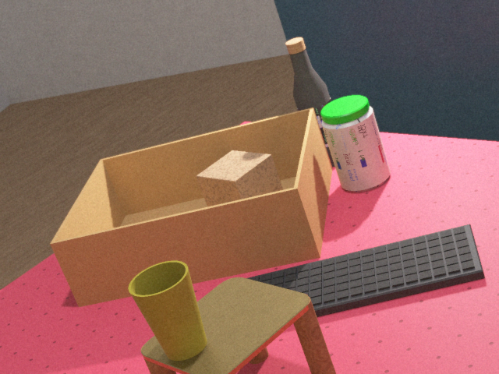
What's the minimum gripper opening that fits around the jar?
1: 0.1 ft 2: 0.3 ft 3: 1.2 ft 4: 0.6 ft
2: 0.3 ft
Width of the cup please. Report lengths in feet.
0.2 ft
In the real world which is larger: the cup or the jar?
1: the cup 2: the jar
2: the jar
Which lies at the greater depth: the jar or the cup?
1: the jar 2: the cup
1: the jar
